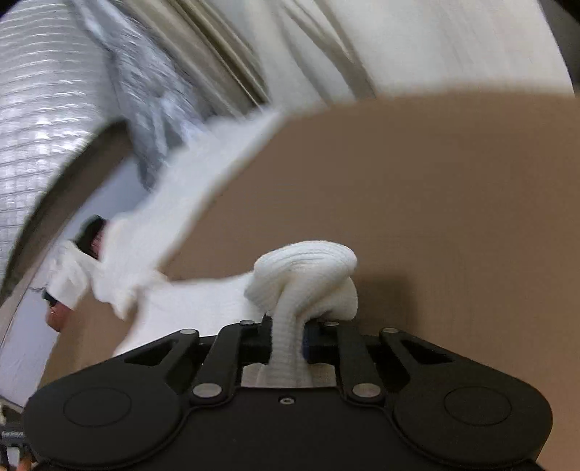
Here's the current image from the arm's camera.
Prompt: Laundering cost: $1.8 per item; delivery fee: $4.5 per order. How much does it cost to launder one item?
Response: Laundering one item costs $1.8.

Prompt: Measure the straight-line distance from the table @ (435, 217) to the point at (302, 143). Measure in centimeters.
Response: 26.2 centimeters

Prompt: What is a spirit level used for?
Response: A spirit level is used to check whether a surface is perfectly horizontal or vertical.

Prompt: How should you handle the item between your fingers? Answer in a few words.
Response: Grip gently, avoid snagging or stretching

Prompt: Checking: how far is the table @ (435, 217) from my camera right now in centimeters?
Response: 17.4 centimeters

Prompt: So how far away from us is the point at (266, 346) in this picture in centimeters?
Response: 9.1 centimeters

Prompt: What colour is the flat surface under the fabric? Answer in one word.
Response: Brown

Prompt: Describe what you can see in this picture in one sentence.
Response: Your black gripper is pinching a bunched-up piece of pale knitted fabric over a flat surface, with shiny silver material and more pale cloth in the background.

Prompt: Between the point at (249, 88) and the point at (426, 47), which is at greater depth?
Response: The point at (249, 88)

